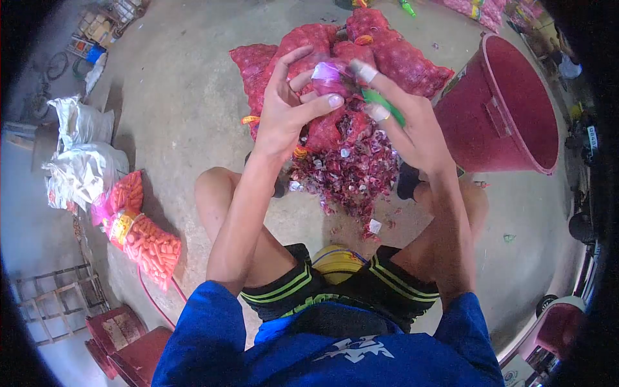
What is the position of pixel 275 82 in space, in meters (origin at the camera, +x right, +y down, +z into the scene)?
(-0.036, -0.150, 0.236)

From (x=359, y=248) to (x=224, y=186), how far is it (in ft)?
2.082

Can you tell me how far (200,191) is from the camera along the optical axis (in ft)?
1.116

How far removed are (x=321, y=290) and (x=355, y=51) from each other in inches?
33.57

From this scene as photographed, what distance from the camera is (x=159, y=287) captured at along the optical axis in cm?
79.5

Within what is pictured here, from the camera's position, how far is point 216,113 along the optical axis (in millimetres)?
874

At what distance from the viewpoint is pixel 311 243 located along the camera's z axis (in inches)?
32.73

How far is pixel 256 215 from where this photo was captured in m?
0.290

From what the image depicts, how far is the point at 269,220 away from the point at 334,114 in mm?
518

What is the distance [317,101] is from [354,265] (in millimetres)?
460

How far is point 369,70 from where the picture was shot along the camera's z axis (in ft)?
0.570

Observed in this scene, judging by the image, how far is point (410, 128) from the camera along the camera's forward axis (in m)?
0.199

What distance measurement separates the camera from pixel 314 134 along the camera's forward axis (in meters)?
0.756

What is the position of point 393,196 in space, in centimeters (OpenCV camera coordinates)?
(38.0, 1.0, 77.4)

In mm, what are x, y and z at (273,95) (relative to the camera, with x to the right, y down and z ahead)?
(-38, -129, 237)

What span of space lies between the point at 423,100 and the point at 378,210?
64.5cm

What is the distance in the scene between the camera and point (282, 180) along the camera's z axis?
2.732 ft
